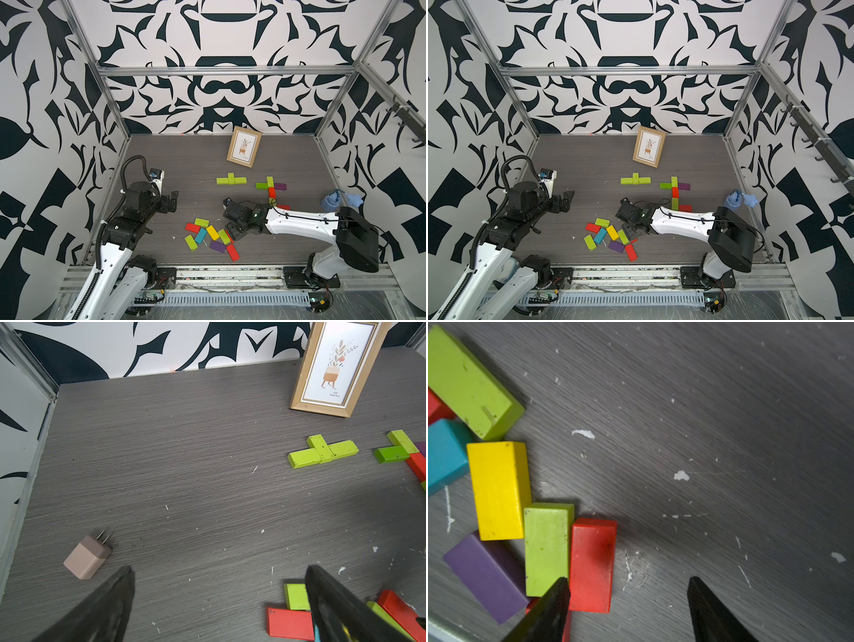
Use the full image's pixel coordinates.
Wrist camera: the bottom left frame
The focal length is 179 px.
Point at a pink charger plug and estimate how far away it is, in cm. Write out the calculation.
Pixel: (86, 560)
Opposite edges: (77, 544), (102, 564)
Apparent size = sqrt((102 - 77)**2 + (564 - 544)**2) = 32 px
Physical size ~ 4.6 cm
Depth = focal length * physical size / apparent size = 179 * 4.6 / 32 = 25.7 cm
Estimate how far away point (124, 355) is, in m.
0.47
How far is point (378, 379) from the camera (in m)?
0.51
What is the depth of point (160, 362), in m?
0.49
